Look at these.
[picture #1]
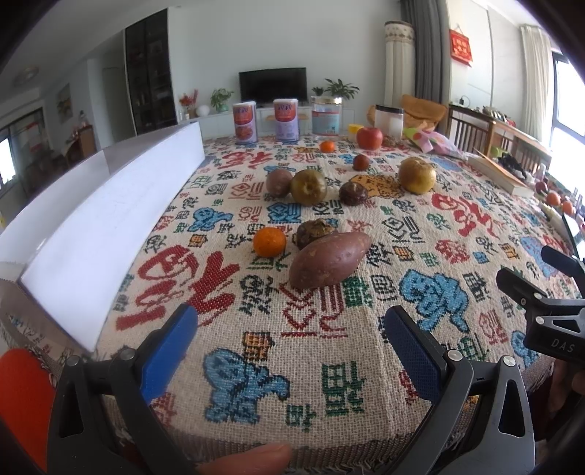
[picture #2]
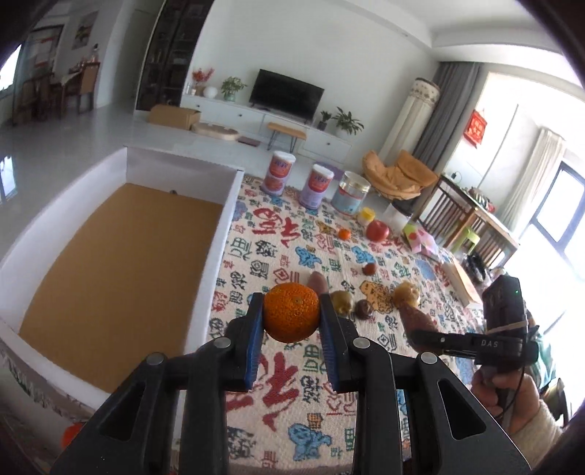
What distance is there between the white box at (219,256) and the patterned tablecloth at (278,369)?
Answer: About 17.8 centimetres apart.
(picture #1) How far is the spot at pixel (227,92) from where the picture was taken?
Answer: Close to 245.9 centimetres.
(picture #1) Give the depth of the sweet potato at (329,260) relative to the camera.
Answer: It's roughly 17.1 centimetres from the lens.
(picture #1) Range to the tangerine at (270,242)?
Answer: That's 21.3 centimetres.
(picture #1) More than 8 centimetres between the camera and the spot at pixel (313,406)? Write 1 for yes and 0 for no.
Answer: 1
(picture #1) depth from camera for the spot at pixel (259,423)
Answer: Depth: 10.5 centimetres.
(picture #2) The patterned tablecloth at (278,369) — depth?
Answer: The patterned tablecloth at (278,369) sits about 28.4 centimetres away.
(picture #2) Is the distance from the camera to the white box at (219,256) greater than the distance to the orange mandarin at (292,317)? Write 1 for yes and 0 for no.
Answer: 1
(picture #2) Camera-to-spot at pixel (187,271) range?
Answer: Looks like 34.1 centimetres.
